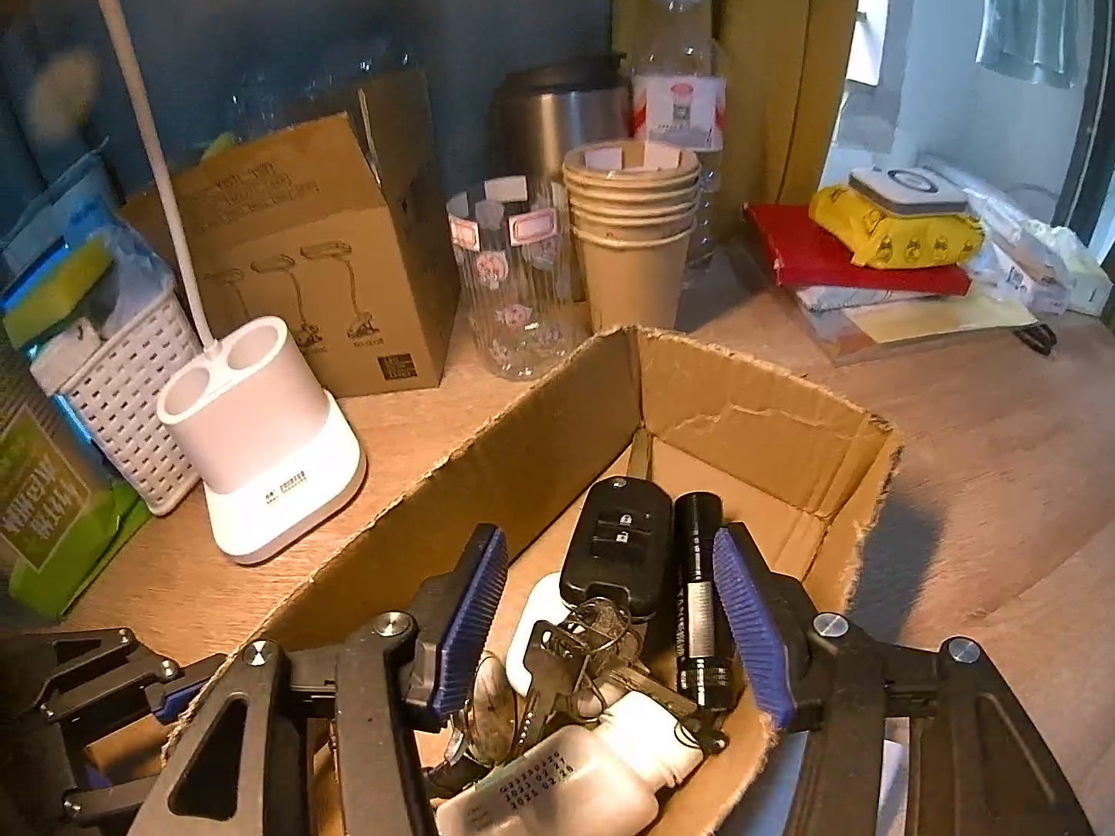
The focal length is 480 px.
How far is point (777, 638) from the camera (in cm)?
7.4
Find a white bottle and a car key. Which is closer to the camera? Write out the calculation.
White bottle: pixel (556, 814), depth ≈ 9.1 cm
Car key: pixel (618, 544), depth ≈ 16.4 cm
Comparison: 9.1 < 16.4
Closer to the camera: white bottle
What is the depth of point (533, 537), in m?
0.201
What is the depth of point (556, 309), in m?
0.251
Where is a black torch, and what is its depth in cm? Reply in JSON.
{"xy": [698, 598], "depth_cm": 15.7}
